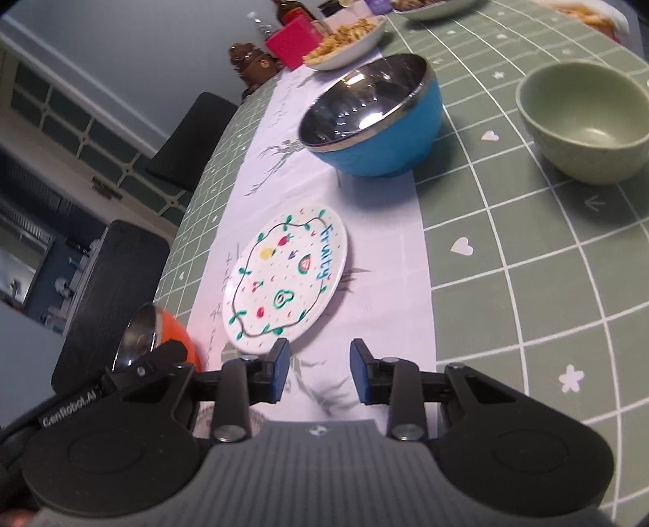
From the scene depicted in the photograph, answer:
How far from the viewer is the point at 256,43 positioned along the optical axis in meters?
0.782

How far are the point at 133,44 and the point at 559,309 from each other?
1.349 meters

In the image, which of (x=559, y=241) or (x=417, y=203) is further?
(x=417, y=203)

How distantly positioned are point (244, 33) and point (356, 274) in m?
0.994

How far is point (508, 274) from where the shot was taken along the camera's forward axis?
0.485 ft

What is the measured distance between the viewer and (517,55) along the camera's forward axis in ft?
0.694

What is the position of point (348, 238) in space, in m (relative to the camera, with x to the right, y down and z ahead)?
(0.023, -0.029, 0.245)

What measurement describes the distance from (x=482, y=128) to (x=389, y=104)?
0.084m

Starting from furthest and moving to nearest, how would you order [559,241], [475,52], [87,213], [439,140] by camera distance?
1. [87,213]
2. [475,52]
3. [439,140]
4. [559,241]

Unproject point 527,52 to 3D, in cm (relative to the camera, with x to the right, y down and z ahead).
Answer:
(22.5, -24.1, 20.4)

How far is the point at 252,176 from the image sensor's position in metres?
0.446

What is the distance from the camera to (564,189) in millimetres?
141

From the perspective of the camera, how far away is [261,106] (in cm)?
65.8

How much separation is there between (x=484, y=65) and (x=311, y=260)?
28.7cm

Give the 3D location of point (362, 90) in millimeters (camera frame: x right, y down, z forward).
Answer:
(39, -170, 242)

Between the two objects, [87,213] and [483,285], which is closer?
[483,285]

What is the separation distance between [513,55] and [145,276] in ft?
2.430

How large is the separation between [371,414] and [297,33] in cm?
82.1

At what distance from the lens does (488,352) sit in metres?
0.137

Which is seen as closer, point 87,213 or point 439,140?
point 439,140

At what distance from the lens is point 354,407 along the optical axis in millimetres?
170

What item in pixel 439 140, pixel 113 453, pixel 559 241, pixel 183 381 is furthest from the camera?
pixel 439 140

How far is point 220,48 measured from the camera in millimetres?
793
